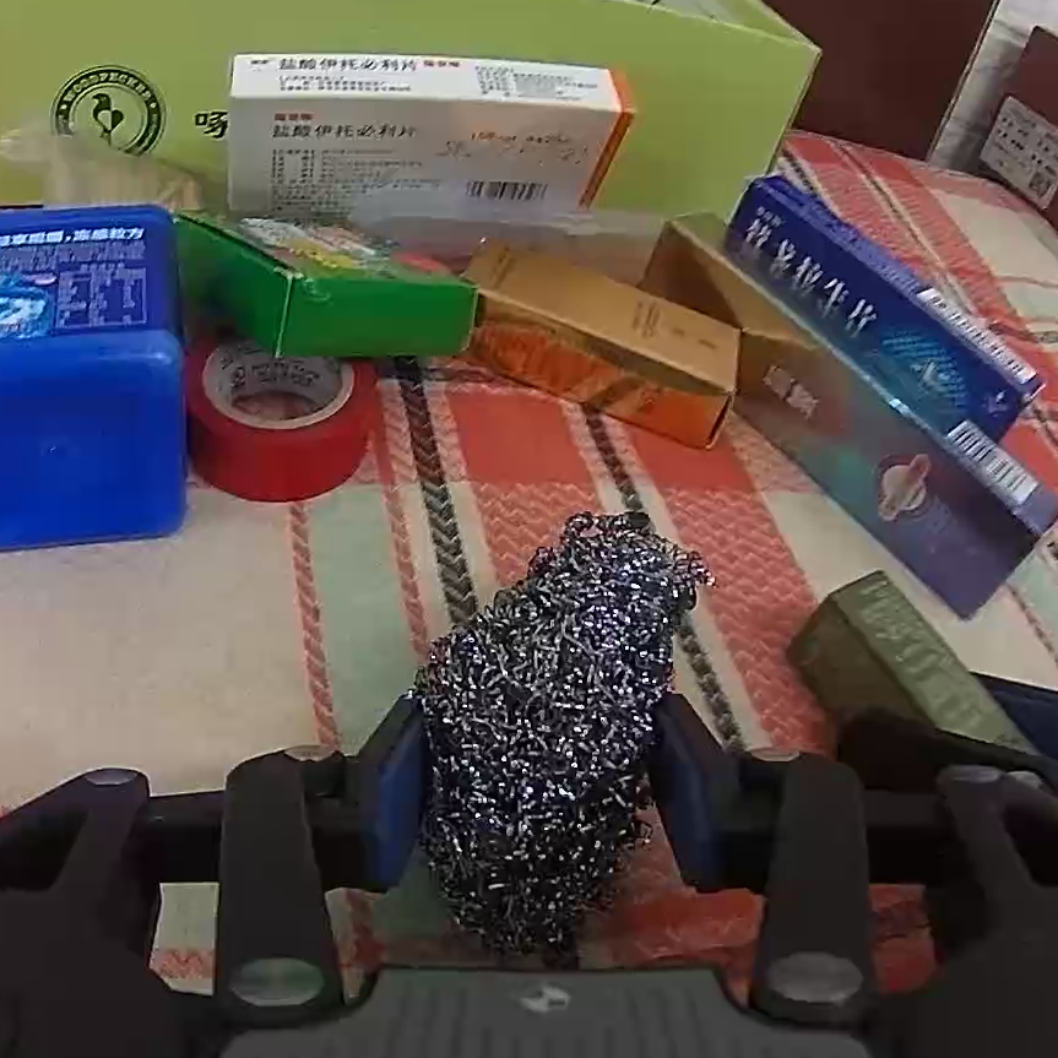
### Switching this landscape shot to portrait by rotating it 90 degrees to the right, is the red tape roll above or below the wiry steel scourer?
Above

### Spin the picture a full turn in its own plane. Which side of the red tape roll is the wiry steel scourer on then, left or right?
Right

### If the photo is cropped starting at the upper edge, would the wiry steel scourer be removed before the red tape roll?
No

### Scanning the photo bottom row first and moving up, which gets encountered earlier, the wiry steel scourer or the red tape roll?
The wiry steel scourer

